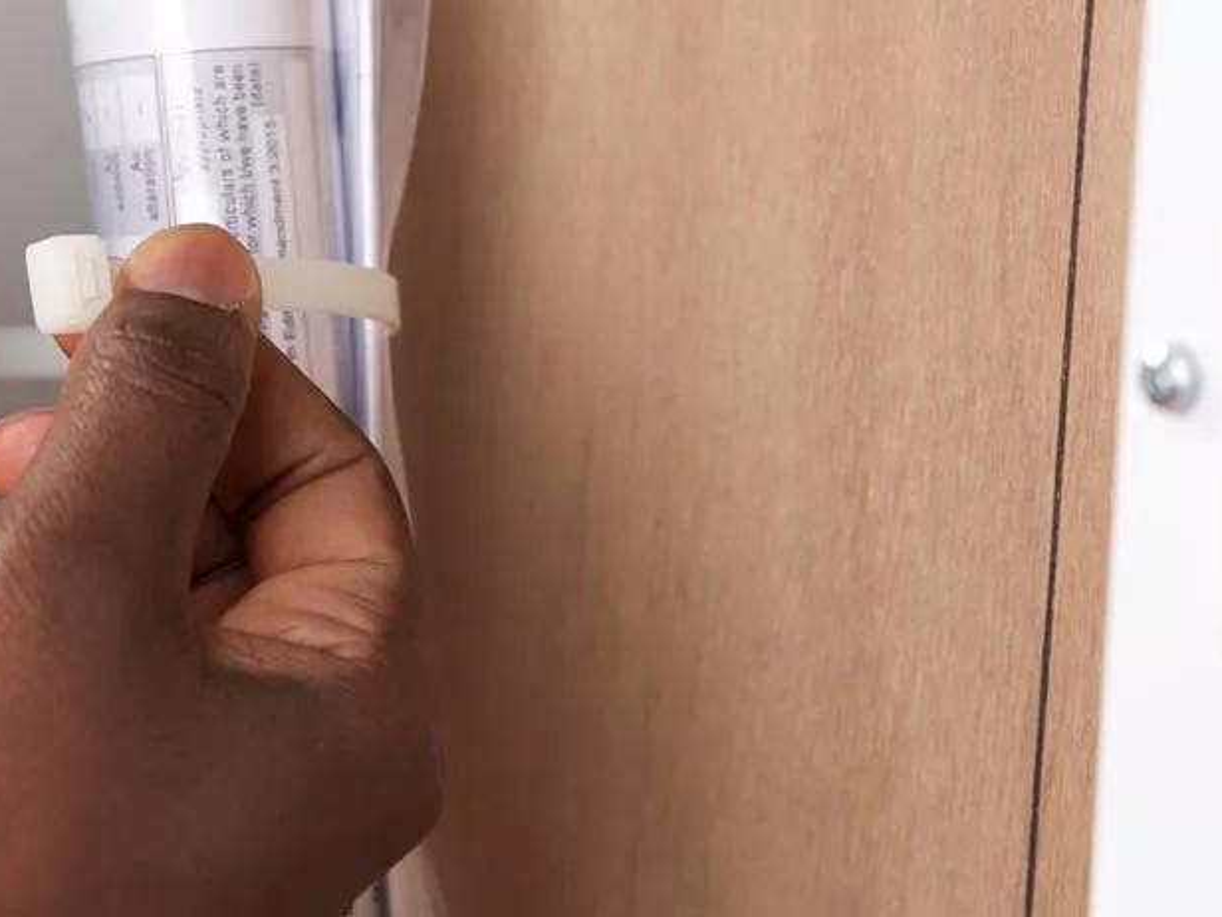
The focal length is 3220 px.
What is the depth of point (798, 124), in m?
0.504
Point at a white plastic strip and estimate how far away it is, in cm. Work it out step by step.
Position in the image: (282, 284)
Edges: (30, 280), (395, 290)
Size in the image = sqrt((395 - 30)**2 + (290 - 280)**2) = 365 px
Real size ~ 5.7 cm
Depth = focal length * real size / size in the image = 3220 * 5.7 / 365 = 50.3 cm
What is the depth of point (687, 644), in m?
0.546
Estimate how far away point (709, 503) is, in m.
0.536
